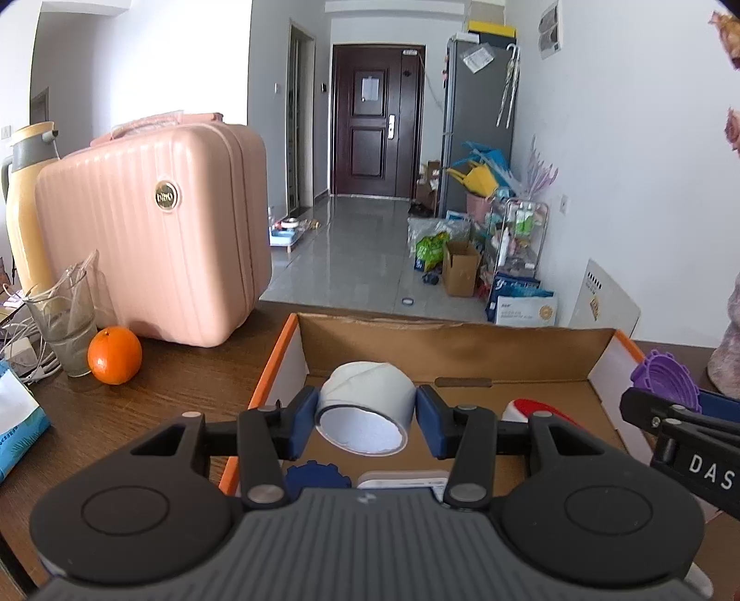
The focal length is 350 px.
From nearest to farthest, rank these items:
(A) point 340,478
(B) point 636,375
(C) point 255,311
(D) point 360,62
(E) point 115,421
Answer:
1. (B) point 636,375
2. (A) point 340,478
3. (E) point 115,421
4. (C) point 255,311
5. (D) point 360,62

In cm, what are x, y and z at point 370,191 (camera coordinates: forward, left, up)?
(446.3, -2.9, 156.3)

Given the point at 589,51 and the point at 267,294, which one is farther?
the point at 267,294

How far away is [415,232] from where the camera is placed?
254.8 cm

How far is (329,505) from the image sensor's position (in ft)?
0.181

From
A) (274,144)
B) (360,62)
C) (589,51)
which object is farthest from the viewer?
(360,62)

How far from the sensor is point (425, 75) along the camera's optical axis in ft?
11.701

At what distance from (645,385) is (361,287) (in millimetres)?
2122

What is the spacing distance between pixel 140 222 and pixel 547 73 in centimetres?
221.8

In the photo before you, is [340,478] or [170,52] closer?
[340,478]

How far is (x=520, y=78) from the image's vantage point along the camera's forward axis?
2043 millimetres

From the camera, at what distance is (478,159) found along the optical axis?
2231mm

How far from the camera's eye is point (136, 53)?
1.851m

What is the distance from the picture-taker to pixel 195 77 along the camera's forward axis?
1979 mm

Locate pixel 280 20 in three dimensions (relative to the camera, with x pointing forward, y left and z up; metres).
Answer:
(2.158, 0.763, 2.511)

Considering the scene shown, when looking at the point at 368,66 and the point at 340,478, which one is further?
the point at 368,66

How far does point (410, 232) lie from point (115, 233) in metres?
2.439

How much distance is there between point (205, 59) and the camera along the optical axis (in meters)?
1.899

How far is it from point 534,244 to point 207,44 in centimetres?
269.2

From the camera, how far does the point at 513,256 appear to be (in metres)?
1.794

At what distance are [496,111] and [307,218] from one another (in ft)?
6.943

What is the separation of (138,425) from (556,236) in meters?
1.811

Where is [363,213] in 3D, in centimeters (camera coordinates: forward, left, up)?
(374.6, 4.8, 105.2)
